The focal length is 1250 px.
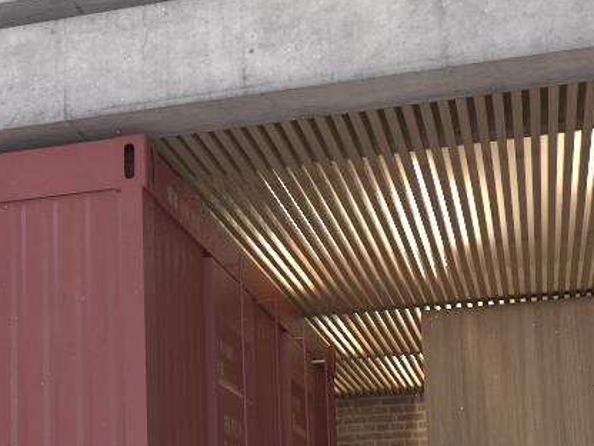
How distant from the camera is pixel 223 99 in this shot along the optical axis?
16.6 ft

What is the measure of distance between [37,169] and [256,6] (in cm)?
111

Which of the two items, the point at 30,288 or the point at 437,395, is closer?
the point at 30,288

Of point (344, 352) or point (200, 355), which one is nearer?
point (200, 355)

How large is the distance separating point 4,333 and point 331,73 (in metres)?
1.68

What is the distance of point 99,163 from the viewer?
520cm

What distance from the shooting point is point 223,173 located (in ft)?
19.7

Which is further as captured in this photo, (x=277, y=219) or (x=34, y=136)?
(x=277, y=219)

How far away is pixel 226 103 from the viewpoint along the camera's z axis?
5.12 meters

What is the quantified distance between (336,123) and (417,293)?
10.5 ft

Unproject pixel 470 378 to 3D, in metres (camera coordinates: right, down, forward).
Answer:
(1.16, 1.04, 8.47)

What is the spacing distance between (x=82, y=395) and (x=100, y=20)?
1.54 metres

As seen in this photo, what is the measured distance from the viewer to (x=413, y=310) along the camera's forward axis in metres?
8.90

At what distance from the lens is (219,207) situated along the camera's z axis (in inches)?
254

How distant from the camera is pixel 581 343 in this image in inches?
330

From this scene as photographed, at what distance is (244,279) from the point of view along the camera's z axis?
6.90 meters

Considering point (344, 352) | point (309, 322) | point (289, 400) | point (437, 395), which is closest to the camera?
point (289, 400)

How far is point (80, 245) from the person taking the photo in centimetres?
515

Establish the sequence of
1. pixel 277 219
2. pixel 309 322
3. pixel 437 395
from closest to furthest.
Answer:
pixel 277 219 → pixel 437 395 → pixel 309 322

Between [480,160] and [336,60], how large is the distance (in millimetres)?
1877

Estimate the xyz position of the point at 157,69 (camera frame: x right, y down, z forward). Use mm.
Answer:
(-564, -610, 5152)

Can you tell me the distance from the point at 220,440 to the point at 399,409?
266 inches

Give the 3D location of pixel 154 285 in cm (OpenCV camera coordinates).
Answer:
(-59, 25, 517)
